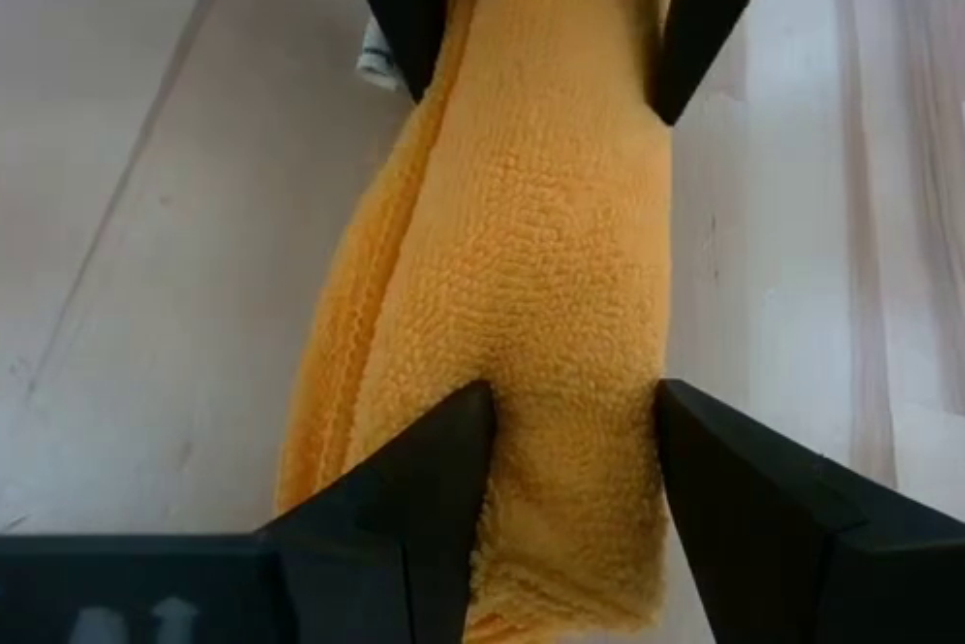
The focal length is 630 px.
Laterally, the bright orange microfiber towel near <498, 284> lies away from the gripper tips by 1 centimeter left.
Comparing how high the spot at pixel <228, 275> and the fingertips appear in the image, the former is higher.
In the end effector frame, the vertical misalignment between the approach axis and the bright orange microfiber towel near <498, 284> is 2 centimeters up.
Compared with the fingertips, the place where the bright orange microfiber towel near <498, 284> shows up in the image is higher.
